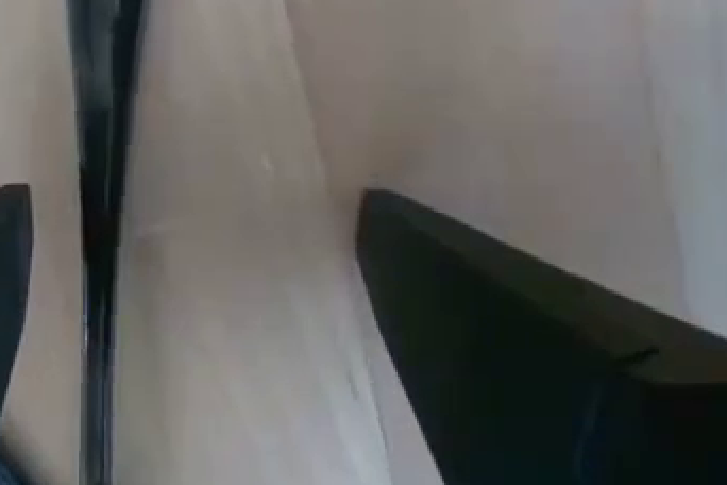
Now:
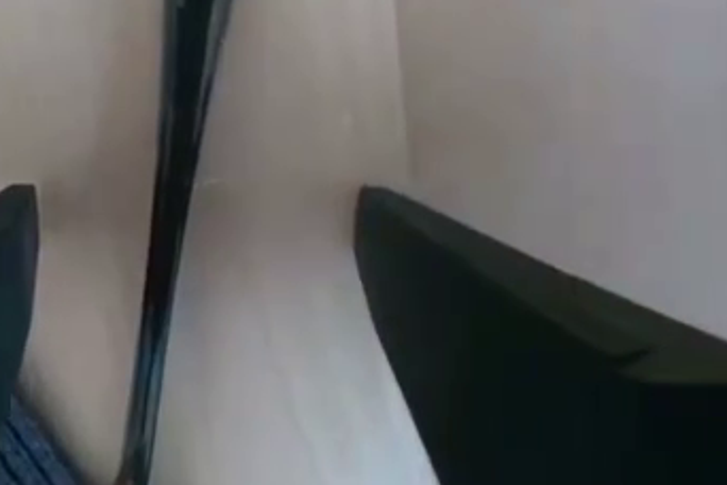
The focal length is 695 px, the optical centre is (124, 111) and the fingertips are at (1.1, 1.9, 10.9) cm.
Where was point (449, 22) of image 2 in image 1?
[351, 61]
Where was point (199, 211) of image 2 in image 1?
[136, 260]
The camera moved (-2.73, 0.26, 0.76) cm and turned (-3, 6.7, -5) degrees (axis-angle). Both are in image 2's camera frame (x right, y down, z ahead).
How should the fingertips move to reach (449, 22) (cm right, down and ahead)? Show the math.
Same point in image 1: (351, 61)
Lens distortion: small
With the camera's turn undone = (351, 61) rotated by (3, -6.7, 5) degrees = (270, 42)
Shift in x = 270 - 449 = -179 px
Pixels from centre = 270 - 124 = 146 px
Depth = (focal length * move right - pixels from centre * move ahead) / shift = (695 * (-2.73) - 146 * 0.76) / (-179) = (-1897.35 - 110.96) / (-179) = -2008.31 / (-179) = 11.2 cm
Right of the camera = (x - centre x) * depth / focal length = (449 - 124) * 11.2 / 695 = 5.2 cm
Down from the camera = (y - centre y) * depth / focal length = (22 - 111) * 11.2 / 695 = -1.4 cm
From the fingertips = (right, down, depth) - fingertips = (5.2, -1.4, 11.2) - (1.1, 1.9, 10.9) = (4.1, -3.3, 0.3) cm
Between the fingers? no
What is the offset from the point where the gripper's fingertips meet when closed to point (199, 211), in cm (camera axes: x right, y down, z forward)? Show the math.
Same point in image 1: (136, 260)
Lens distortion: small
With the camera's turn undone = (136, 260) rotated by (3, -6.7, 5) degrees = (43, 220)
Shift in x = 43 - 199 = -156 px
Pixels from centre = 43 - 124 = -81 px
Depth = (focal length * move right - pixels from centre * move ahead) / shift = (695 * (-2.73) - (-81) * 0.76) / (-156) = (-1897.35 - (-61.56)) / (-156) = -1835.79 / (-156) = 11.8 cm
Right of the camera = (x - centre x) * depth / focal length = (199 - 124) * 11.8 / 695 = 1.3 cm
Down from the camera = (y - centre y) * depth / focal length = (211 - 111) * 11.8 / 695 = 1.7 cm
From the fingertips = (right, down, depth) - fingertips = (1.3, 1.7, 11.8) - (1.1, 1.9, 10.9) = (0.2, -0.2, 0.9) cm
Between the fingers? maybe
